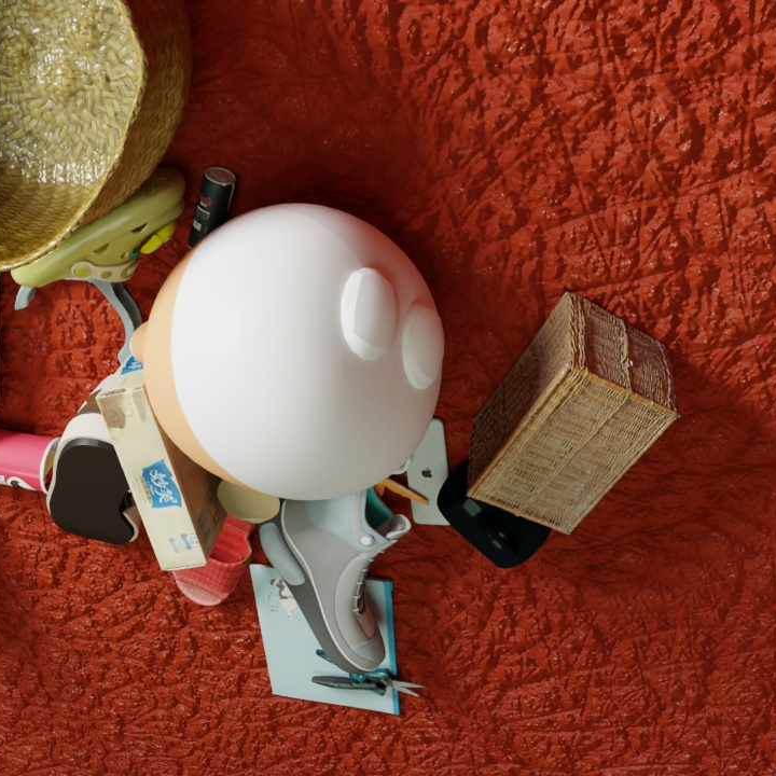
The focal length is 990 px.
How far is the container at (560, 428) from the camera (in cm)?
92.7
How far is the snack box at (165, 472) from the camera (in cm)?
103.5
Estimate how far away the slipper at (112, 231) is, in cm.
94.5
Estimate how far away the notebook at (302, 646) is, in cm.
128.2
